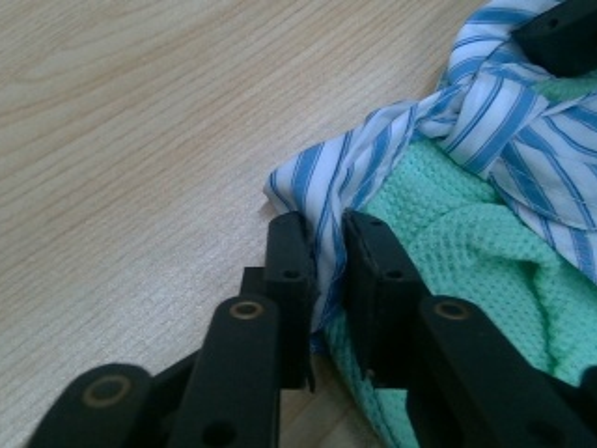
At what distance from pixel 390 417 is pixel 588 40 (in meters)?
0.116

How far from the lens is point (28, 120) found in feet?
0.368

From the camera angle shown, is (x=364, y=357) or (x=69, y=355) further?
(x=69, y=355)

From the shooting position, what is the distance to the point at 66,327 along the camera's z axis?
0.331ft

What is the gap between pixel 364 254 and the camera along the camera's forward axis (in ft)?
0.256

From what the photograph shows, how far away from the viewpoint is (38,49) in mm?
118

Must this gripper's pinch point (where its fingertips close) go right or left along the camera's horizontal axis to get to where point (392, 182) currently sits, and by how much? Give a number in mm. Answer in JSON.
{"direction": "right", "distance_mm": 18}

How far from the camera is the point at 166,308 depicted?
4.14 inches

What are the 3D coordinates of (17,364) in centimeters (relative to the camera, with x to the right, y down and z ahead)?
(-7.0, 3.5, 9.8)

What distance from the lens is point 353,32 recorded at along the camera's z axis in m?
0.132

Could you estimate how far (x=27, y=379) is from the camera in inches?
3.82

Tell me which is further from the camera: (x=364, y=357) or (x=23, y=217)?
(x=23, y=217)

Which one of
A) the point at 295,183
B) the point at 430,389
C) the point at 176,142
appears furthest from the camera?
the point at 176,142

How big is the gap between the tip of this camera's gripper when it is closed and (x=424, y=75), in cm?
6.8

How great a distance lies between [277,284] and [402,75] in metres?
0.090

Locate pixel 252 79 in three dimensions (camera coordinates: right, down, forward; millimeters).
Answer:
(-14, -44, 124)

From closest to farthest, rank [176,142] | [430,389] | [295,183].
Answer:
[430,389] → [295,183] → [176,142]

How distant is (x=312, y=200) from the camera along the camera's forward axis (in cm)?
8.7

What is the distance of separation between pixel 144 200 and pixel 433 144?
7.8cm

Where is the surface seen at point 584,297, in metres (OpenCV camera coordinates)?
(0.070, 0.018, 0.102)

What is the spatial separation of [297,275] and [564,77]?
98 millimetres

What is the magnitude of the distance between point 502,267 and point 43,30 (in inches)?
5.69

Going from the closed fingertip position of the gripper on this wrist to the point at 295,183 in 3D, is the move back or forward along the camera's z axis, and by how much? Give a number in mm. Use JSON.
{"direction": "back", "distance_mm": 26}

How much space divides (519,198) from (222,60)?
91 millimetres

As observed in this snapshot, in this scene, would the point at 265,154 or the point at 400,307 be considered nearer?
the point at 400,307

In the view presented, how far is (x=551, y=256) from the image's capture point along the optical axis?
0.095 m

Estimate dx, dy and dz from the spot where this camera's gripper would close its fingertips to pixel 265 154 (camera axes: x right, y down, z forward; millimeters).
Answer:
(-15, -28, 5)
